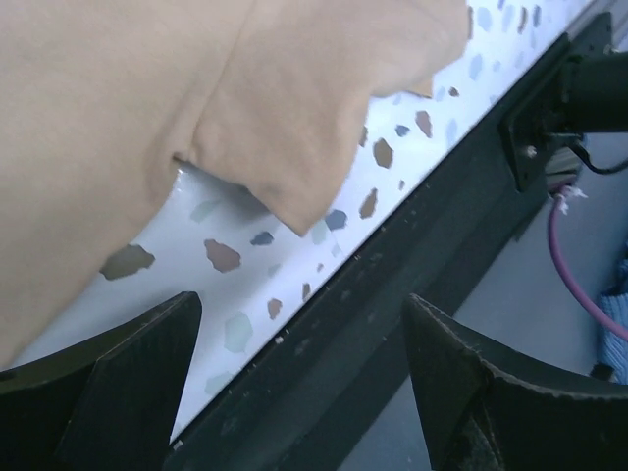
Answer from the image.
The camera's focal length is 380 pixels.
[request] Tell me if pixel [543, 31] is farther away than pixel [185, 21].
[A] Yes
[B] No
[reply] A
[request] Tell me if pixel [333, 447] is farther away than pixel [297, 61].
[A] No
[B] Yes
[reply] B
[request] Tell me if pixel [525, 236] is farther away than pixel [442, 381].
[A] No
[B] Yes
[reply] B
[request] From this vantage point, how far off is pixel [566, 172]?
[A] 54.2 centimeters
[B] 37.8 centimeters
[C] 77.8 centimeters
[reply] B
[request] Q: distance between pixel [297, 61] and pixel [566, 172]?
[A] 15.9 centimeters
[B] 33.7 centimeters
[reply] B
